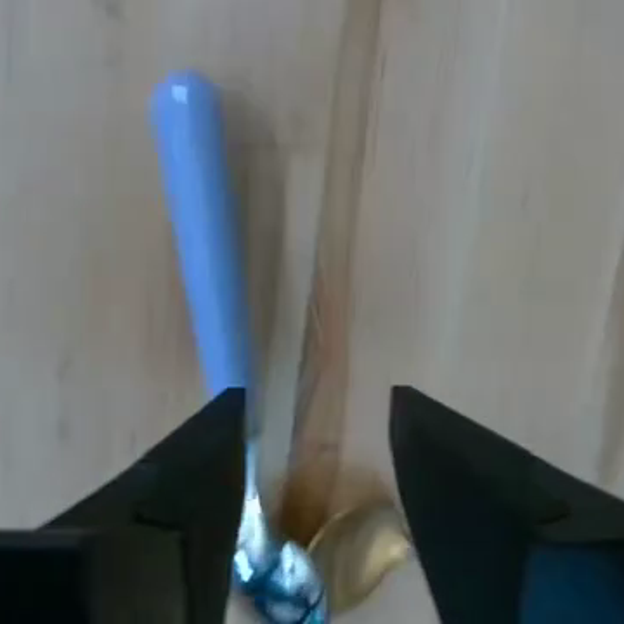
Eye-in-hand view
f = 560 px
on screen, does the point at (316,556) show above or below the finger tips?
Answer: In the photo, the point at (316,556) is below the finger tips.
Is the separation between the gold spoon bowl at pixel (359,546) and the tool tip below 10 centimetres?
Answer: yes
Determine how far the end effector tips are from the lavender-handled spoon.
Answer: It measures 4.9 centimetres.
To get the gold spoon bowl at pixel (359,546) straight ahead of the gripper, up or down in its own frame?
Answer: It's down in the gripper's frame.
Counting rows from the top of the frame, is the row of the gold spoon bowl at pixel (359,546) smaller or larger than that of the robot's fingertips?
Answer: The row number is larger for the gold spoon bowl at pixel (359,546).
